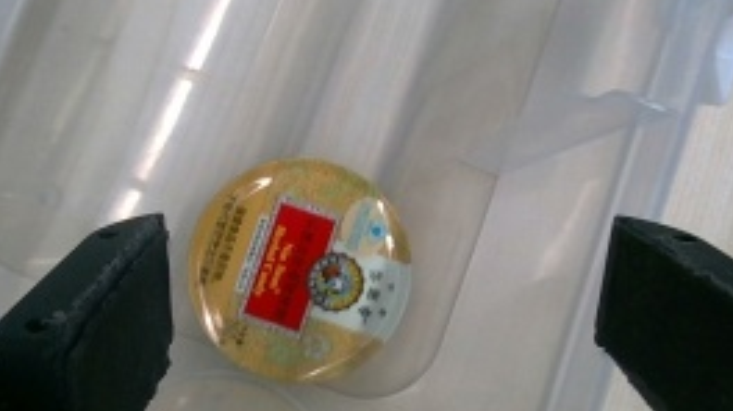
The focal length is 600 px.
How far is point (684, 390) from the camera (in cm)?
8.1
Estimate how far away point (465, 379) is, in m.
0.213
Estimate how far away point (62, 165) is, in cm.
21.5
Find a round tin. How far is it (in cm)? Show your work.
Location: (301, 270)
Edge pixels: (299, 159), (299, 379)
Span in the image = 379 - 159 = 220 px
True span ~ 6.8 cm
Depth = focal length * true span / span in the image = 600 * 6.8 / 220 = 18.5 cm
